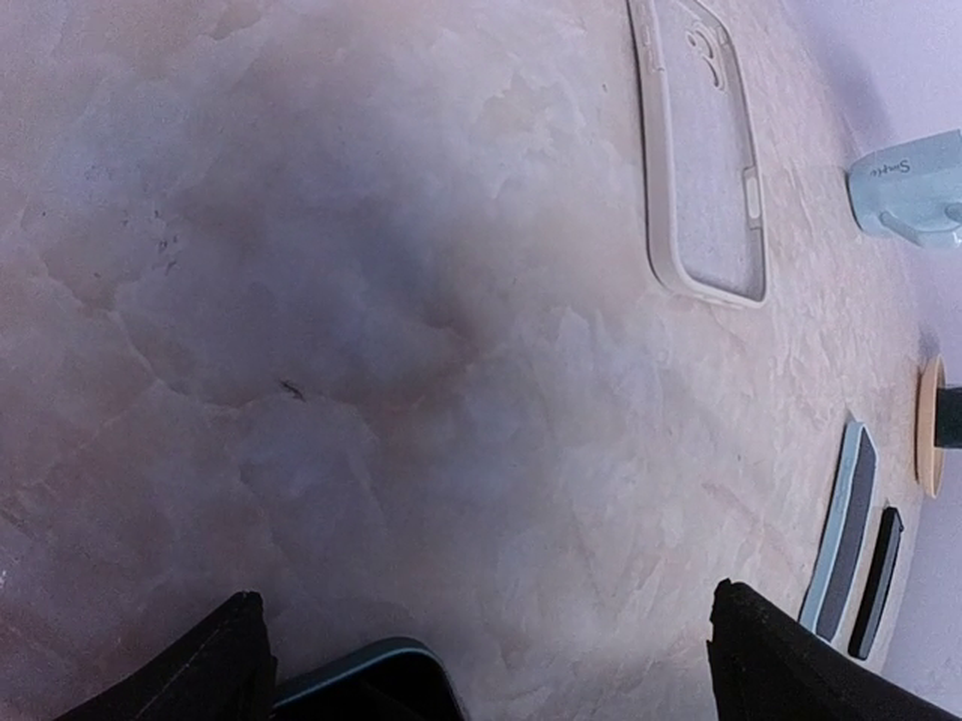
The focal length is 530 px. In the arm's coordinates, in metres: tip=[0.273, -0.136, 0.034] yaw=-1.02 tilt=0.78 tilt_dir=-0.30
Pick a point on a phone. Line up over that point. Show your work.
Phone: at (369, 684)
Where the gripper would land: (412, 579)
Error right in the picture ≈ -0.017 m
Error up in the picture ≈ -0.021 m
Picture right, in the arm's axes = (cos(yaw), sin(yaw)) = (cos(-1.02), sin(-1.02)) = (0.523, -0.852)
Picture up, in the arm's axes = (-sin(yaw), cos(yaw)) = (0.852, 0.523)
Move = error right × picture right + error up × picture up = -0.017 × (0.523, -0.852) + (-0.021) × (0.852, 0.523) = (-0.027, 0.004) m
Goal = tip + move = (0.273, -0.136) + (-0.027, 0.004) = (0.246, -0.132) m
Distance to move = √((-0.027)² + 0.004²) = 0.027 m
Lined up already (within 0.02 m)? 0.027 ≥ 0.02, so no
